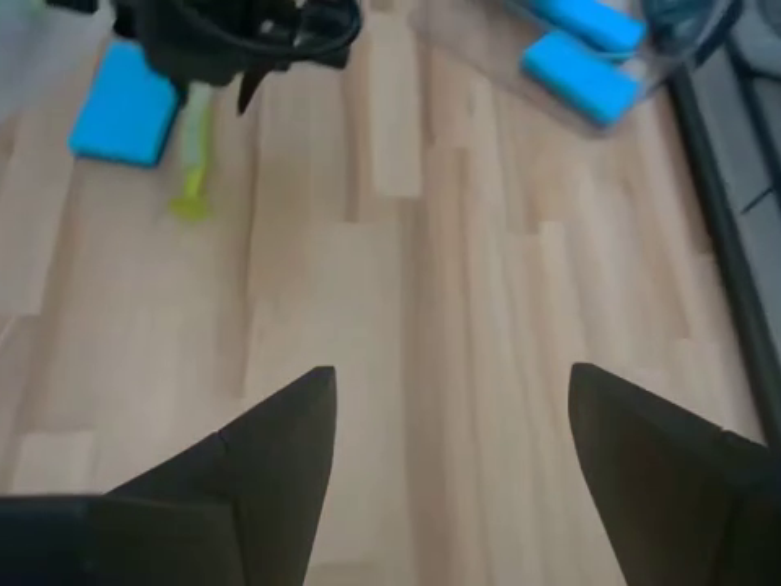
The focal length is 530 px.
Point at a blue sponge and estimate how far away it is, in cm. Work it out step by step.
Location: (121, 131)
Opposite edges: (89, 93), (169, 125)
Span in the image = sqrt((169 - 89)^2 + (125 - 93)^2) = 86 px
Physical span: about 6.8 cm
Distance = focal length * physical span / span in the image = 530 * 6.8 / 86 = 41.9 cm
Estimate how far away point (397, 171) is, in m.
0.442
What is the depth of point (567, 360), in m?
0.400
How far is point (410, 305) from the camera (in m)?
0.400
